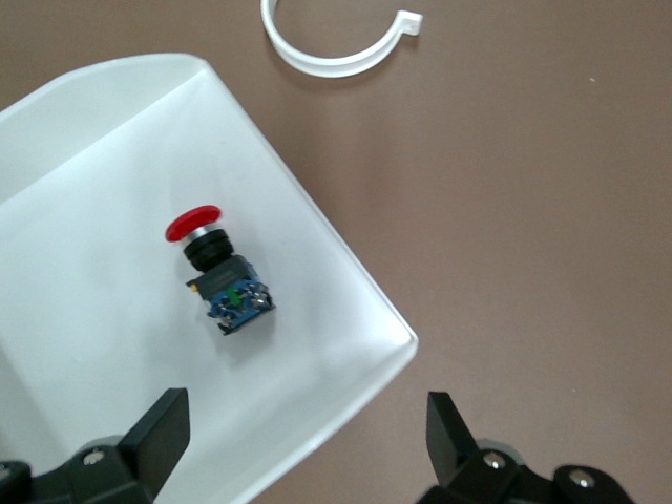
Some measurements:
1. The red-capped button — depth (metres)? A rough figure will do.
0.26
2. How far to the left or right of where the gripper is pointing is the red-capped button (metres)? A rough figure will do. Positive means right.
-0.07
